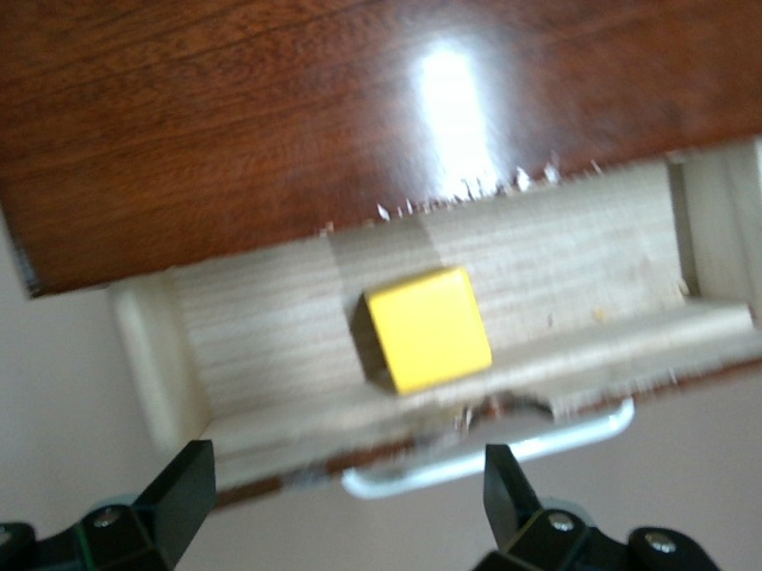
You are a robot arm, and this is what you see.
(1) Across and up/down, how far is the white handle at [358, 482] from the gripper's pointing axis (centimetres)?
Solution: 0.2 centimetres to the left, 5.7 centimetres down
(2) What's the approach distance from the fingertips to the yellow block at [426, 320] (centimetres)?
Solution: 6.1 centimetres
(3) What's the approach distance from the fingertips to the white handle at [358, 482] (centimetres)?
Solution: 8.1 centimetres
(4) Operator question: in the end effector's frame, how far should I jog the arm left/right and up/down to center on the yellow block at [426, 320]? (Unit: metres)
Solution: 0.032 metres to the right, 0.037 metres up
